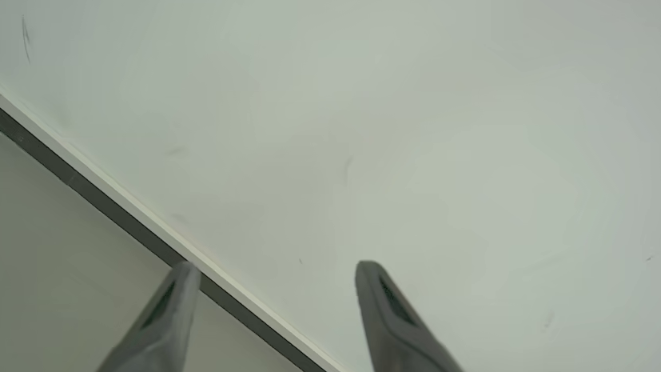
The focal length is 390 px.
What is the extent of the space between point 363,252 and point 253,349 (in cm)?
29.5

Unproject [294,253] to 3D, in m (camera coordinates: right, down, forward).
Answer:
(-0.061, 0.115, 0.665)

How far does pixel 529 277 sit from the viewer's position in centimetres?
65.4

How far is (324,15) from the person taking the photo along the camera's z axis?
0.522 m

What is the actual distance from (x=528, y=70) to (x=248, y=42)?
353 millimetres

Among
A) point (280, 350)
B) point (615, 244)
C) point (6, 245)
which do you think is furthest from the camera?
point (280, 350)

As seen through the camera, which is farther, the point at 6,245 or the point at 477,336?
the point at 477,336

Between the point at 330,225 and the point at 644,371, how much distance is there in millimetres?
619

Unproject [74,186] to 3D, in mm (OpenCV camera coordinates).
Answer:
(-448, -5, 632)

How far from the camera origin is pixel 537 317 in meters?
0.686

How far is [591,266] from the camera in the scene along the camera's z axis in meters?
0.640

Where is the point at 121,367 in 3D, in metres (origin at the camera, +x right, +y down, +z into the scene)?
(-0.040, 0.035, 0.066)

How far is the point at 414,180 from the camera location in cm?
60.2

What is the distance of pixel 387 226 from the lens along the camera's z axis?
63.6 cm

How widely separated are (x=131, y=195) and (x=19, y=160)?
0.636 ft

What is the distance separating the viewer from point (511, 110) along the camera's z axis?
1.825 feet

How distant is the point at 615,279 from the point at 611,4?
0.395 meters

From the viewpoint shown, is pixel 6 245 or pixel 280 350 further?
pixel 280 350

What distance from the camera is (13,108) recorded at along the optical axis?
574mm

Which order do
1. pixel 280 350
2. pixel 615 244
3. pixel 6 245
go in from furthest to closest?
1. pixel 280 350
2. pixel 615 244
3. pixel 6 245

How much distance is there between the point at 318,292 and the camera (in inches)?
27.46

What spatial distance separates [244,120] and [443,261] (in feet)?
1.262
